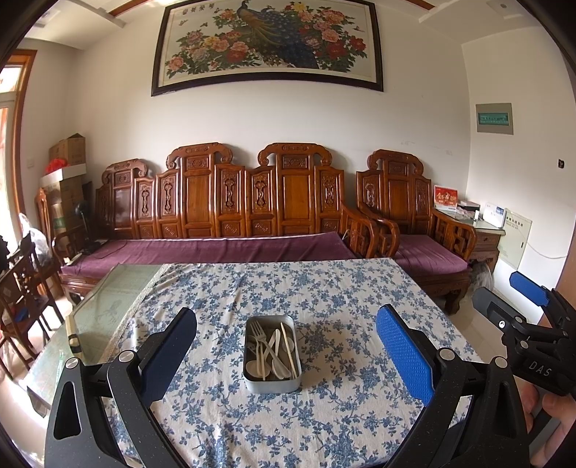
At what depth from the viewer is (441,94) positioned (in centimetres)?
138.9

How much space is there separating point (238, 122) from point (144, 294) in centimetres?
129.1

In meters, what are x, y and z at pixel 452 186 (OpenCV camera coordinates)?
(1.536, -0.464, 1.659)

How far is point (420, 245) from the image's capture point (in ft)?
4.52

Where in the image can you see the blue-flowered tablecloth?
[324, 296]

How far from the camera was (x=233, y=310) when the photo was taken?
0.66 meters

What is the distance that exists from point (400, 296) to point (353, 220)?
0.68m

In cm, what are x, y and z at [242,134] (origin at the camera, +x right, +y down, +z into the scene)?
(-32.8, -72.3, 148.6)

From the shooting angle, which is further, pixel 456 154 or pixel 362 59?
pixel 456 154

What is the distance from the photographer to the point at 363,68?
4.326 feet

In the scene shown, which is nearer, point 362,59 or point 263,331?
point 263,331

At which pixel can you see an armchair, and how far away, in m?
(415, 230), 1.618 m

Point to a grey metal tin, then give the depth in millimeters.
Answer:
(272, 384), 373 millimeters

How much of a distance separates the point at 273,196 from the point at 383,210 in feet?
2.75

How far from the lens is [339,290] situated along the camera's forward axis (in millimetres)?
766

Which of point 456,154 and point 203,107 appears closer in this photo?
point 203,107

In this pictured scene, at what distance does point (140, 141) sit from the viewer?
1417 mm

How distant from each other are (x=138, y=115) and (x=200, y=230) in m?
1.13

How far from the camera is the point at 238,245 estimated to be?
140.3 cm

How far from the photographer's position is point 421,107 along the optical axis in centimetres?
144.2
